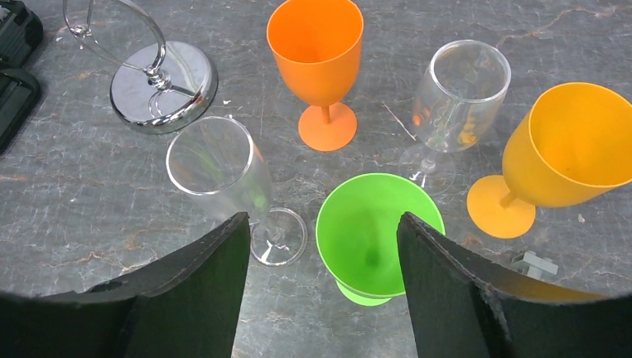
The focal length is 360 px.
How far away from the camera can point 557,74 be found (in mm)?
455

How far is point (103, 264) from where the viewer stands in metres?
0.417

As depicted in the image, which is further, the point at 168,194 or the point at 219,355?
the point at 168,194

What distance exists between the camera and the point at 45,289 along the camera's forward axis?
412 millimetres

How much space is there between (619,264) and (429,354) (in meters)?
0.385

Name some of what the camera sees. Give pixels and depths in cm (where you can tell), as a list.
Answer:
- green goblet (379, 231): 31.9 cm
- orange goblet (316, 36): 35.7 cm
- clear wine glass (462, 81)
- clear flute (214, 161)
- yellow-orange goblet (578, 144): 29.4 cm

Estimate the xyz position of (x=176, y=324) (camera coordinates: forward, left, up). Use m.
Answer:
(0.077, 0.029, -0.031)

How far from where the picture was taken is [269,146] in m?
0.455

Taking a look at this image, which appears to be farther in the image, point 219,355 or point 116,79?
point 116,79

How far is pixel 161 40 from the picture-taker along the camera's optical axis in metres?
0.427

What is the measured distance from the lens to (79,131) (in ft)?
1.622

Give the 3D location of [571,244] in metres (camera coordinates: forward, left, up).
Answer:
(0.372, -0.274, -0.070)

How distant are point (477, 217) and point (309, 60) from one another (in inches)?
9.90

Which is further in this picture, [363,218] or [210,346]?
[363,218]

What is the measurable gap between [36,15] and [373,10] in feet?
1.786

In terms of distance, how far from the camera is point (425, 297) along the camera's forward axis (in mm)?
106

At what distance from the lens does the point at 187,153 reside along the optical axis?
0.229 m

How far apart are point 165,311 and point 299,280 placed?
0.327 m
